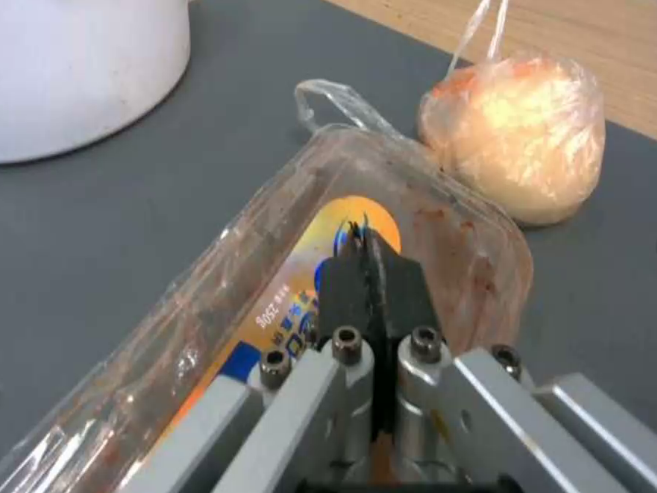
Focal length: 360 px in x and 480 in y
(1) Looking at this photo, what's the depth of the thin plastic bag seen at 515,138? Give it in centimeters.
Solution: 17.8 centimeters.
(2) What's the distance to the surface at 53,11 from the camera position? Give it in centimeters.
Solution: The camera is 18.4 centimeters from the surface at 53,11.
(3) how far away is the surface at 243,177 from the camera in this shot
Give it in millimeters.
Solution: Maybe 216 millimeters.
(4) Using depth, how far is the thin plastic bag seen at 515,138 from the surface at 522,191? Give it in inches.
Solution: Best guess: 0.8 inches.
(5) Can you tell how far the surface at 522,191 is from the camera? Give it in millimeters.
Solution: The camera is 183 millimeters from the surface at 522,191.
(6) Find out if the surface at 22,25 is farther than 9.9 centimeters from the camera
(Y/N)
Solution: Y.
